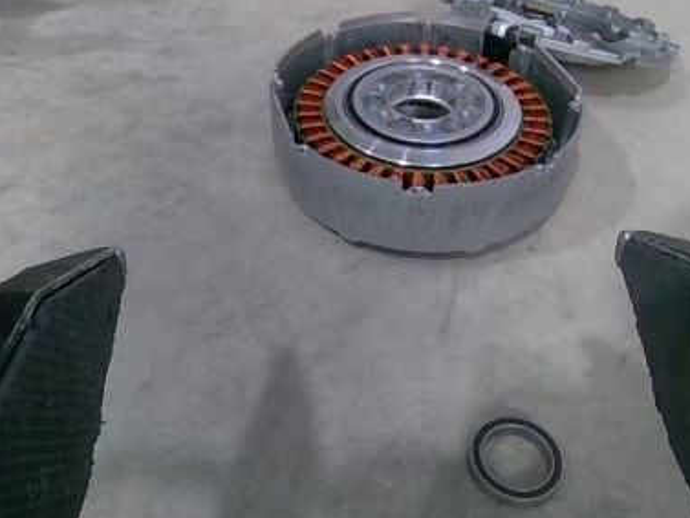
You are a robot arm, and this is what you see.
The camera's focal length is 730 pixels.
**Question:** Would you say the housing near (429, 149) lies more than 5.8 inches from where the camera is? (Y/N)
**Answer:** Y

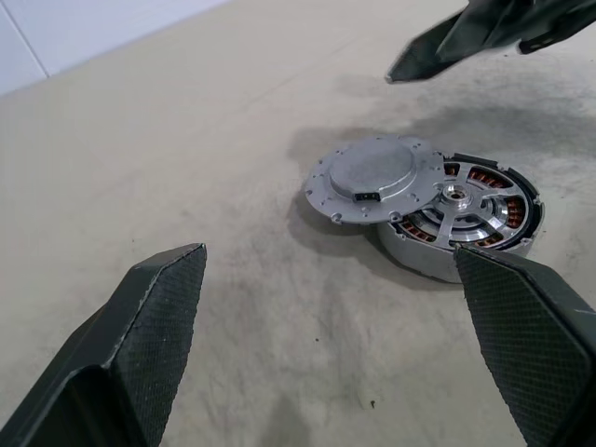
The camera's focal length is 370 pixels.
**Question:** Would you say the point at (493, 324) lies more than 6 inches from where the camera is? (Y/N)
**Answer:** N

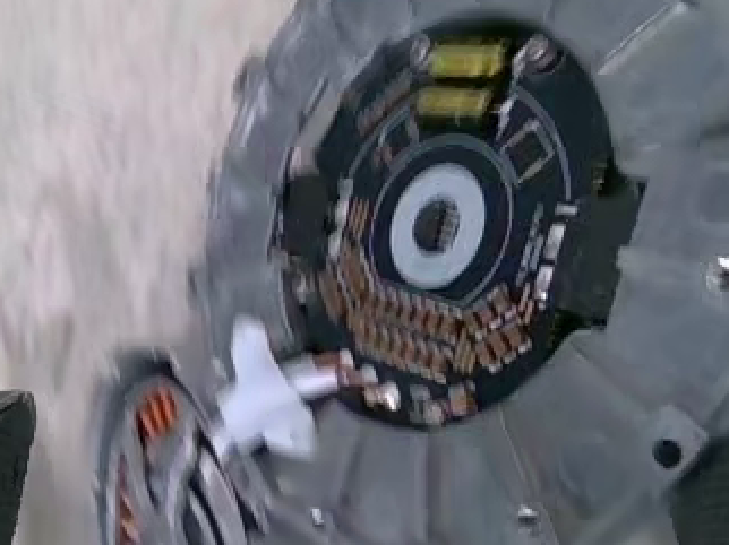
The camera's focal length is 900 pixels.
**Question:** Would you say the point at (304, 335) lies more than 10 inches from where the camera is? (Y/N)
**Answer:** N

